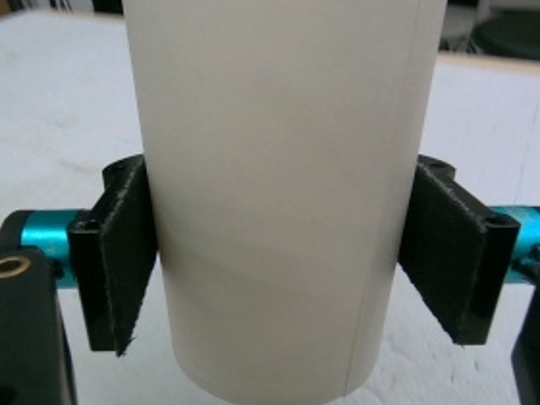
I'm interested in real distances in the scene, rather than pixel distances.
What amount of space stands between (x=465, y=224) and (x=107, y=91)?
34.1cm

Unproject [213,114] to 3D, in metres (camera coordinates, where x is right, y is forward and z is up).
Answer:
(-0.010, 0.073, 0.015)

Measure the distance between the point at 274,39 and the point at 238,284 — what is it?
0.047m

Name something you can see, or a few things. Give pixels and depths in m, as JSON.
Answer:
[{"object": "cup", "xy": [286, 170], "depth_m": 0.075}]

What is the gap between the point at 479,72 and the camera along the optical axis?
331 millimetres

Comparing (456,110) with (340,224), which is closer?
(340,224)

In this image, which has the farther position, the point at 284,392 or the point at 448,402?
the point at 448,402

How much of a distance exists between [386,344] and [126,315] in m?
0.107

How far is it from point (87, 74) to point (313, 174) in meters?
0.381

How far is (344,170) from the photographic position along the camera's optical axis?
0.077m

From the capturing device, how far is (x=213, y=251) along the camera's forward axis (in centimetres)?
8.5

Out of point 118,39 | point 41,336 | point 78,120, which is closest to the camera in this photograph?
point 41,336

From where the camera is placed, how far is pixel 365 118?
0.244 feet

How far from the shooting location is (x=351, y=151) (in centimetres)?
7.6

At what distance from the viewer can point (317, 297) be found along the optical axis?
8.7 centimetres

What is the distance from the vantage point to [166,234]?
93 mm

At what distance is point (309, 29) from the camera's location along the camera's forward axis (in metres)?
0.065

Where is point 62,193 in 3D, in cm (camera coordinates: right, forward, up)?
(-12.4, 24.1, 0.5)
